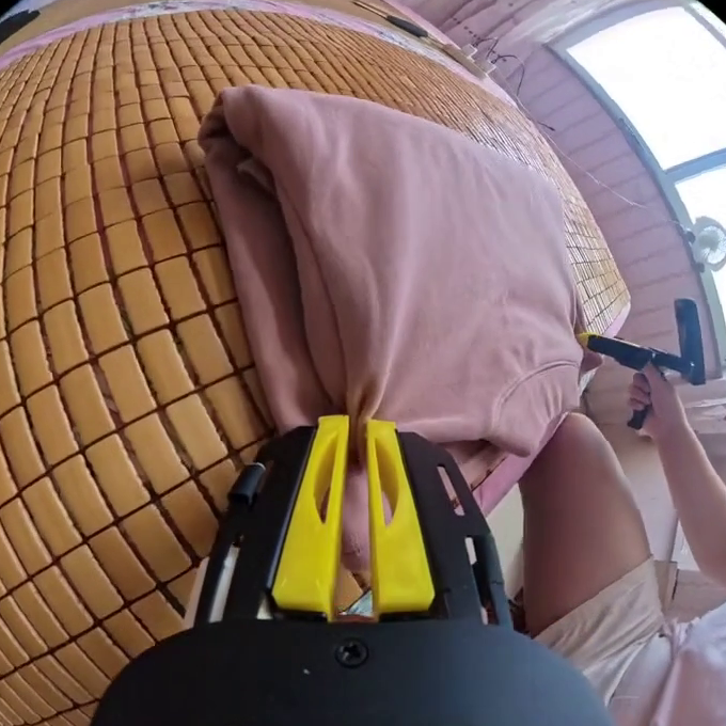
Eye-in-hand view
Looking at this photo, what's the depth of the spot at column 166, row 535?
Approximately 4.8 inches

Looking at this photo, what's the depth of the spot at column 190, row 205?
Approximately 7.1 inches

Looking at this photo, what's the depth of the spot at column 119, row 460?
Approximately 4.8 inches

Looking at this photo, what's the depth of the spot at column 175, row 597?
Approximately 4.4 inches

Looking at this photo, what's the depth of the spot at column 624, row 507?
Approximately 11.1 inches

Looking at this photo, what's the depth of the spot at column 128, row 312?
Approximately 5.7 inches

